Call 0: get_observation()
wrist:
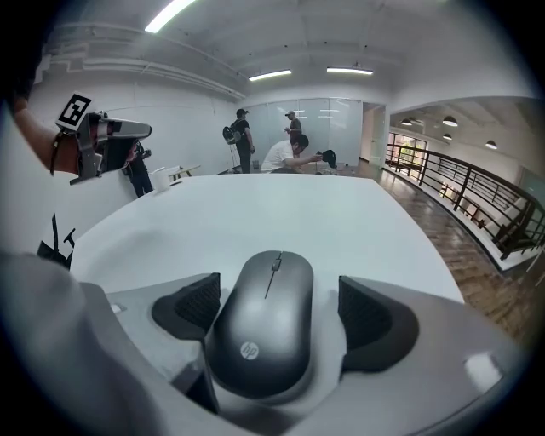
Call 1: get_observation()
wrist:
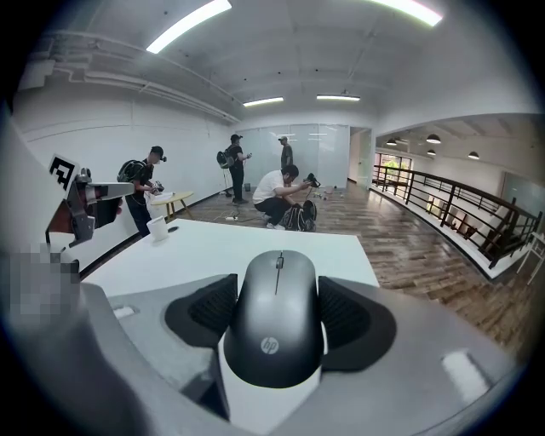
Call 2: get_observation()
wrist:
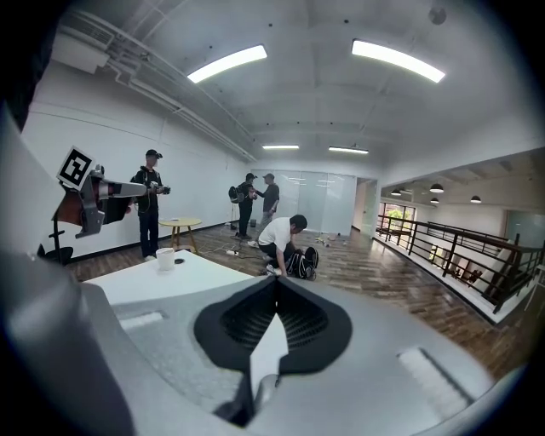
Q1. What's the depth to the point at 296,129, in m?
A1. It's about 3.542 metres away.

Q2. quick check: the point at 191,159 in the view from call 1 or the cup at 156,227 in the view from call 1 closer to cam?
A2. The cup at 156,227 in the view from call 1 is the nearer one.

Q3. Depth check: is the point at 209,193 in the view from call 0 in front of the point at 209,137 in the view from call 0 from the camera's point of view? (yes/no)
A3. yes

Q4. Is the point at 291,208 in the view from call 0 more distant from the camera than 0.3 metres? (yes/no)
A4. no

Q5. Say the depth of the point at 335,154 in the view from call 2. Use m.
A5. It's about 4.219 metres away.

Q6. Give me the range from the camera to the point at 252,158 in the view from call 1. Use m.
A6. It's 4.684 metres away.

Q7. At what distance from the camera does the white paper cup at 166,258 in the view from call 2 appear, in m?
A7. Maybe 0.412 metres.

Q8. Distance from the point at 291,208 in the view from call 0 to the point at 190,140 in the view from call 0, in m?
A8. Somewhere around 3.715 metres.

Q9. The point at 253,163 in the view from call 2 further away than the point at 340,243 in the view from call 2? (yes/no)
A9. yes

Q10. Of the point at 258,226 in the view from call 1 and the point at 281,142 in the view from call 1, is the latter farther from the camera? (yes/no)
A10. yes

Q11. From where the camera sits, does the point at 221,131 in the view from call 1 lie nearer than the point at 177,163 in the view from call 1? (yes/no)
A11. no

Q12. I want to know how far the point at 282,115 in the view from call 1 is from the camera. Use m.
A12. I'd say 3.777 metres.

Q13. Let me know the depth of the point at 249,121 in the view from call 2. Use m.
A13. I'd estimate 3.525 metres.

